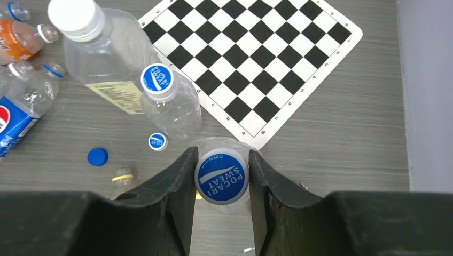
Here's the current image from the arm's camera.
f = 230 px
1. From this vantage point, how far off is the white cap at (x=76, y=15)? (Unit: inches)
around 7.6 inches
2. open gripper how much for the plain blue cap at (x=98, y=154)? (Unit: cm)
around 3.4 centimeters
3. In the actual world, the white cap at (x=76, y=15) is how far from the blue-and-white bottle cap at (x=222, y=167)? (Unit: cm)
around 18.6 centimeters
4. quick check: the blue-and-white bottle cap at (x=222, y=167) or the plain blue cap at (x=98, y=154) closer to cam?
the blue-and-white bottle cap
